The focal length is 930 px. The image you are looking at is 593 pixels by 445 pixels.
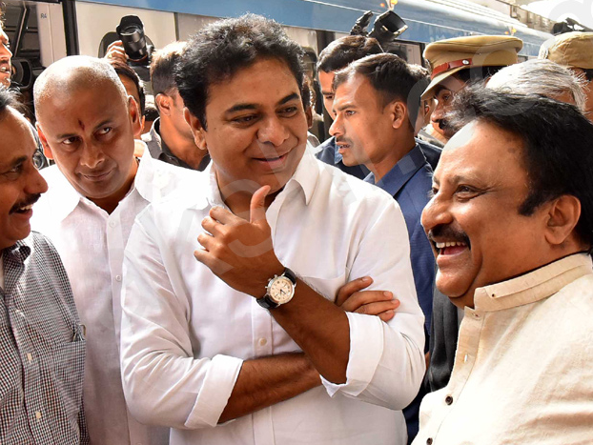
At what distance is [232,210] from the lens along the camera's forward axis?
7.27ft

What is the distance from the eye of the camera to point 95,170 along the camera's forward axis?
2.53 metres

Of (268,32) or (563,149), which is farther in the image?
(268,32)

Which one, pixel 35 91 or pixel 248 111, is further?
pixel 35 91

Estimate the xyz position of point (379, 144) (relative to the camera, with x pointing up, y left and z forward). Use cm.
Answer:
(28, -30, 335)

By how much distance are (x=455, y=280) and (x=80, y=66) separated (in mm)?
1358

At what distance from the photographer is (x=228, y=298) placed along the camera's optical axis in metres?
2.09

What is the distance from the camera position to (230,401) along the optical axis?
77.6 inches

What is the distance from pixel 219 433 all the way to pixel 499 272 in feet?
2.60

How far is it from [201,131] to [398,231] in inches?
20.9

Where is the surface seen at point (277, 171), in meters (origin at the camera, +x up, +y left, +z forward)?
(0.12, 0.04, 2.15)

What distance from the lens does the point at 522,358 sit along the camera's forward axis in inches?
57.8

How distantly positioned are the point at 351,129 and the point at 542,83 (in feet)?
3.08

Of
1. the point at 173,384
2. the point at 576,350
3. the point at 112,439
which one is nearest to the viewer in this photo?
the point at 576,350

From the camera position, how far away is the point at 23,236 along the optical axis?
2.10 m

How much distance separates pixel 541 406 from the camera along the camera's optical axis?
1.40 meters

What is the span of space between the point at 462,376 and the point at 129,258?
0.90m

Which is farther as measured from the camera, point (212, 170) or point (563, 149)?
point (212, 170)

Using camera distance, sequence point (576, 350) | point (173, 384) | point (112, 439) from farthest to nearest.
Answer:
point (112, 439), point (173, 384), point (576, 350)

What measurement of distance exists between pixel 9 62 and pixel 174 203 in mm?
2239

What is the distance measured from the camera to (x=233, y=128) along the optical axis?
83.5 inches

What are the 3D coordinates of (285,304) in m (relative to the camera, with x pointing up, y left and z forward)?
(-0.16, 0.02, 1.85)

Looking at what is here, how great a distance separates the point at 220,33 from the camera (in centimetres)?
214
